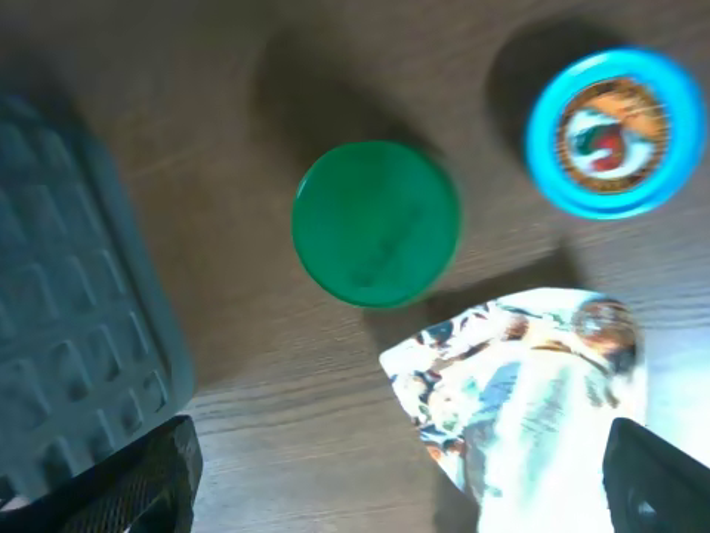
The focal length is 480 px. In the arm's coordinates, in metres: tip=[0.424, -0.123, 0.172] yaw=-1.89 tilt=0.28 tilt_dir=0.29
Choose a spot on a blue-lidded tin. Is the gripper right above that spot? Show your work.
Blue-lidded tin: at (617, 128)
Where the gripper would land: (457, 264)
Gap right in the picture ≈ 0.070 m
Gap up in the picture ≈ 0.071 m
Picture right, in the arm's axes = (cos(yaw), sin(yaw)) = (cos(-1.89), sin(-1.89)) = (-0.314, -0.949)
Picture up, in the arm's axes = (-sin(yaw), cos(yaw)) = (0.949, -0.314)
Move = gap right · picture right + gap up · picture up = 0.070 · (-0.314, -0.949) + 0.071 · (0.949, -0.314) = (0.045, -0.089) m
Target = tip + move = (0.424, -0.123) + (0.045, -0.089) = (0.469, -0.212) m
Length of the move = √(0.045² + (-0.089)²) = 0.100 m
Lined up (within 0.02 m)? 0.100 ≥ 0.02, so no
